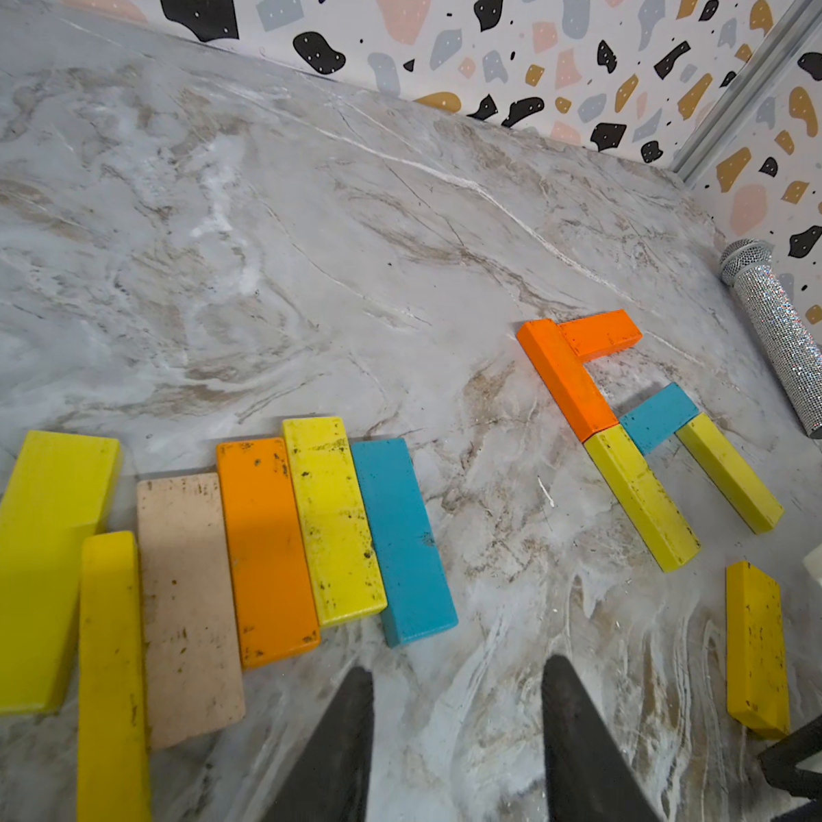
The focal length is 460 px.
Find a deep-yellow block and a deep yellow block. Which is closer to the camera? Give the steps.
Deep-yellow block: pixel (757, 655), depth ≈ 26.5 cm
Deep yellow block: pixel (346, 583), depth ≈ 19.2 cm
Comparison: 19.2 < 26.5
Answer: deep yellow block
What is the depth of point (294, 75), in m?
0.397
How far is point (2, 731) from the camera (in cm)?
14.2
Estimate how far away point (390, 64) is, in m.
0.465
